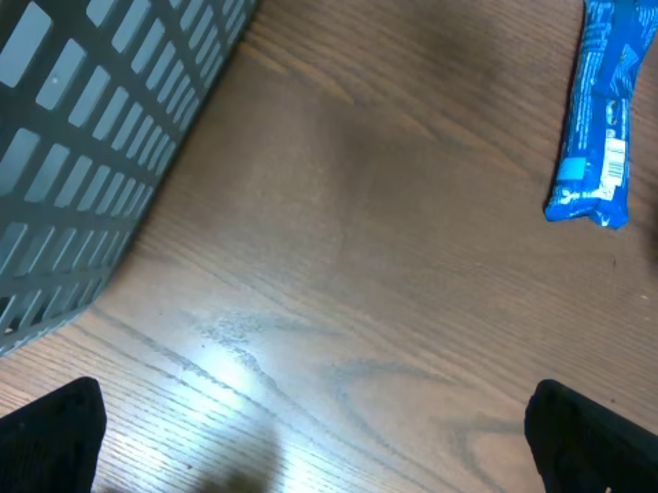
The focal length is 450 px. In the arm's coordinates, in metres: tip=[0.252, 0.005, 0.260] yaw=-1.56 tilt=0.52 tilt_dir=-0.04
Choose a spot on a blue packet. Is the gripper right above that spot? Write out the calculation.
Blue packet: pixel (621, 21)
Where the gripper would land: (300, 308)
Error right in the image ≈ 0.255 m
Error up in the image ≈ 0.236 m
Image right, in the arm's axes = (cos(yaw), sin(yaw)) = (cos(-1.56), sin(-1.56)) = (0.011, -1.000)
Image up, in the arm's axes = (-sin(yaw), cos(yaw)) = (1.000, 0.011)
Move = error right × image right + error up × image up = 0.255 × (0.011, -1.000) + 0.236 × (1.000, 0.011) = (0.239, -0.252) m
Target = tip + move = (0.252, 0.005) + (0.239, -0.252) = (0.491, -0.247) m
Distance to move = √(0.239² + (-0.252)²) = 0.347 m
Lined up (within 0.02 m)? 0.347 ≥ 0.02, so no
